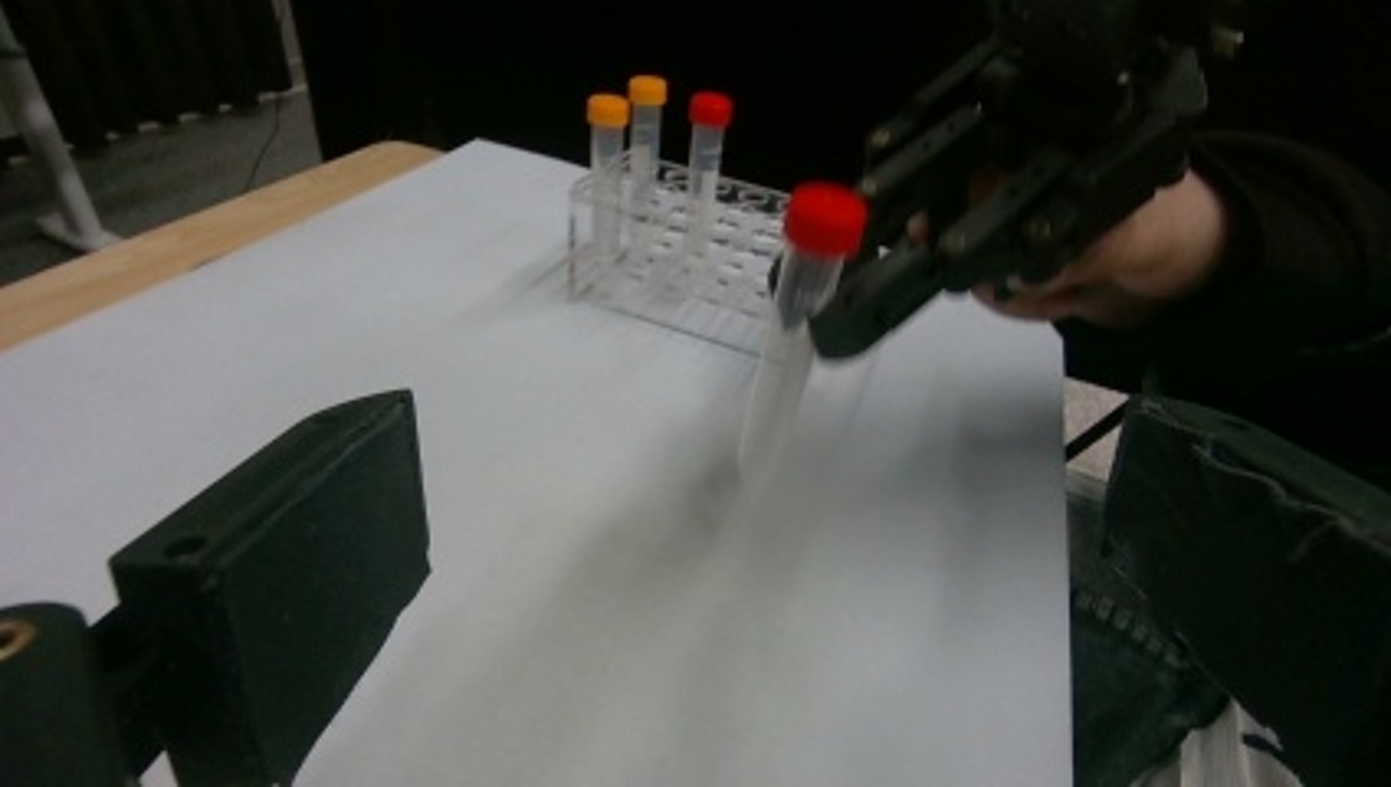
For a two-finger grasp, how wide is the smooth red plastic cap @ (828, 211)?
Answer:
20 mm.
